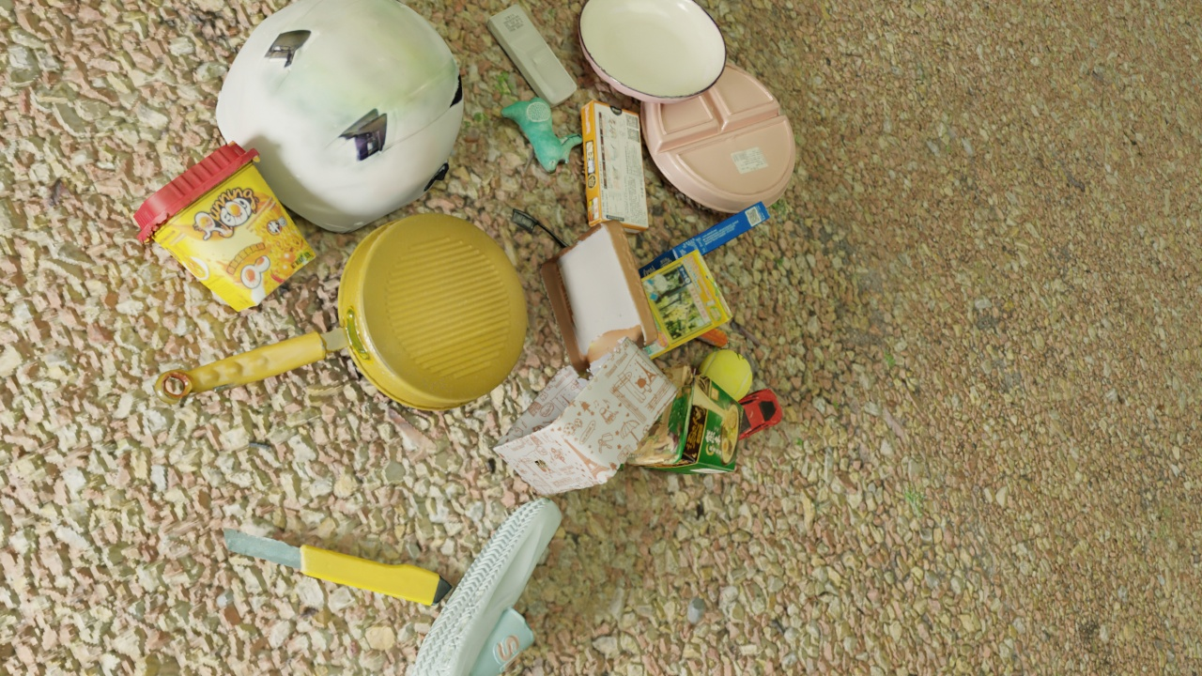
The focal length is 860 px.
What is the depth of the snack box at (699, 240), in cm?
104.7
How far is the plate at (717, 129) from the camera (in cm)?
111.9
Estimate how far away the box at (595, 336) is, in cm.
88.7
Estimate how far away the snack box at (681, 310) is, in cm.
97.3
